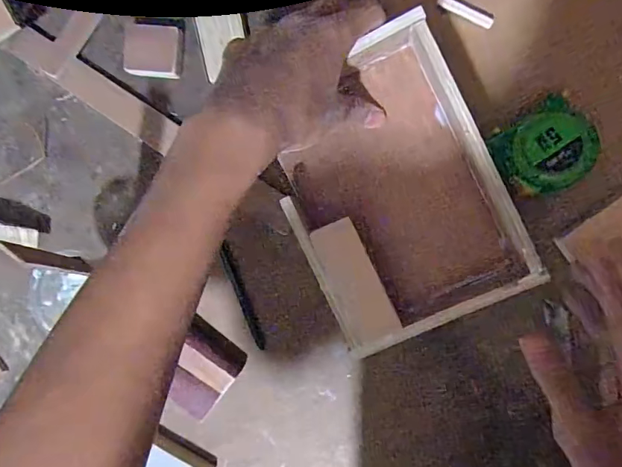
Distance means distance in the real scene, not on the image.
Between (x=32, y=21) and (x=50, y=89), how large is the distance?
64mm

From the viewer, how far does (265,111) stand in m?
0.233

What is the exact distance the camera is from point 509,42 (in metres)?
0.379

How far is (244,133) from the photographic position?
0.724 ft

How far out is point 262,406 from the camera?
0.439 meters

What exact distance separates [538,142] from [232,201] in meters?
0.254

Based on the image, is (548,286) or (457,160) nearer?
(457,160)

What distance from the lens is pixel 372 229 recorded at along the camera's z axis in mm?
360

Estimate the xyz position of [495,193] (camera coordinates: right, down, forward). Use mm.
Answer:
(125, -27, 309)

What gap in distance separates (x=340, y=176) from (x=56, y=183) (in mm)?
289

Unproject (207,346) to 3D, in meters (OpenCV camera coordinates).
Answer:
(-0.096, 0.105, 0.426)

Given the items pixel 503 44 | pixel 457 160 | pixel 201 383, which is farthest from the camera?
pixel 201 383

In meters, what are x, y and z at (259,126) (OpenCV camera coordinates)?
(-0.026, -0.053, 0.226)

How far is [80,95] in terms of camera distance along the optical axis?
43.0 centimetres

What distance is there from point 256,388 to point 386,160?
246 millimetres

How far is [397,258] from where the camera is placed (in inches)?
14.10

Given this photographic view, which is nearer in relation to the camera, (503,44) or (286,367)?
(503,44)

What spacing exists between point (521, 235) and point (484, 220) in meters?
0.043

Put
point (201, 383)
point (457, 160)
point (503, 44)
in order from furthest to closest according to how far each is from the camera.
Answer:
point (201, 383) > point (503, 44) > point (457, 160)

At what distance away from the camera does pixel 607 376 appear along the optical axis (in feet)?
1.175

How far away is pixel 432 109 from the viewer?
1.124 feet

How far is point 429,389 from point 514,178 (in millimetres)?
198
